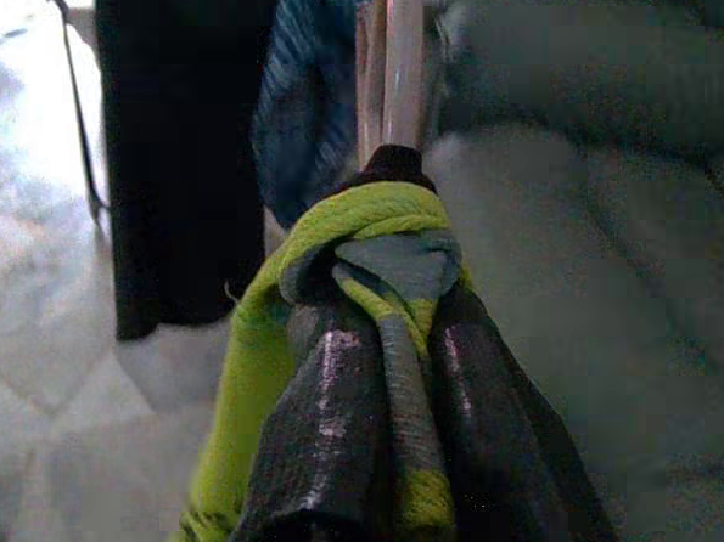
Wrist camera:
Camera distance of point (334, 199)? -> About 8.3 cm
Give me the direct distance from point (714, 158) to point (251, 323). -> About 111.2 cm
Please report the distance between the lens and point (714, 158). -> About 93.9 cm
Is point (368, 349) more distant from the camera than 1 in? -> Yes
